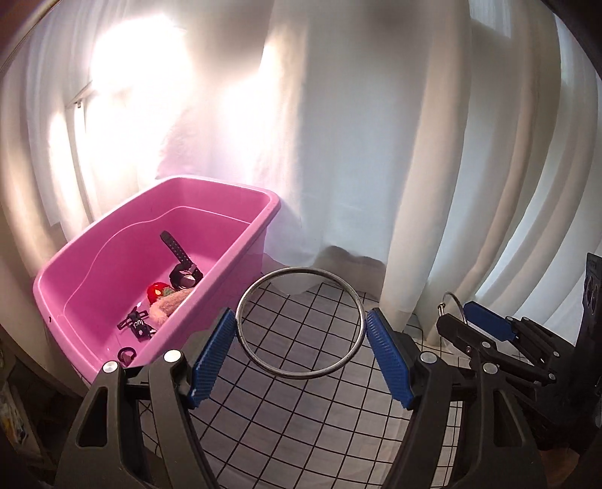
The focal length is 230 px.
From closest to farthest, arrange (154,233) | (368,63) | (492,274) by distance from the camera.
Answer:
(368,63) < (492,274) < (154,233)

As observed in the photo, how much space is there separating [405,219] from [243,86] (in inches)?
13.60

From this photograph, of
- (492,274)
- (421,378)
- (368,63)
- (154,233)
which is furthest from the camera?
(154,233)

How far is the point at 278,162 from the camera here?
319mm

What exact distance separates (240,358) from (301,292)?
181mm

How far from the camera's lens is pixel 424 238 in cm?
27.7

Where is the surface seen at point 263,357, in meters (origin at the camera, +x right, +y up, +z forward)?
(-0.060, -0.169, 0.339)

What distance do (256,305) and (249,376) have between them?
0.143 metres

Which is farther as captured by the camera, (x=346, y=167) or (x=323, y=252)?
(x=323, y=252)

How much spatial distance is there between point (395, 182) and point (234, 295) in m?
0.308

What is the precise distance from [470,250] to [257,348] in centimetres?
37.4

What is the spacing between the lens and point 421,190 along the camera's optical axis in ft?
0.846

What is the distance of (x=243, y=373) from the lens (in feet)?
1.022

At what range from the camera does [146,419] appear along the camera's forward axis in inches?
8.29

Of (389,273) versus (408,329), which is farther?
(408,329)

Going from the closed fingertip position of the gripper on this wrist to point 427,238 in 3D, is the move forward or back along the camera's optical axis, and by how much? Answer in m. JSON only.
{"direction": "forward", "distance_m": 0.144}

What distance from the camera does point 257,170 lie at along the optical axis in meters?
0.358

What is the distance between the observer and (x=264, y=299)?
43.2 cm

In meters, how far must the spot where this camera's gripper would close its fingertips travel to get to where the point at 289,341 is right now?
0.267

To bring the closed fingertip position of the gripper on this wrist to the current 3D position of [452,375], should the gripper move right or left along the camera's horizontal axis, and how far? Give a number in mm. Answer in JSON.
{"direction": "right", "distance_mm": 53}

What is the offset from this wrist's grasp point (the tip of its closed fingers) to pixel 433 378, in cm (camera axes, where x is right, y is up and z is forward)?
(4.5, -0.8, -7.0)

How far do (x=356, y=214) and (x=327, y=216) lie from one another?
0.170 ft

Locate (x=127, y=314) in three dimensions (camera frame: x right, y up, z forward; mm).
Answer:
(-328, -118, 333)

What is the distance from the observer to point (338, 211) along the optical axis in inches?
15.80

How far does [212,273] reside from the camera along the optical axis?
212mm

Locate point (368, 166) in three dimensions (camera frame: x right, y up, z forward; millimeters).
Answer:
(109, 138, 347)
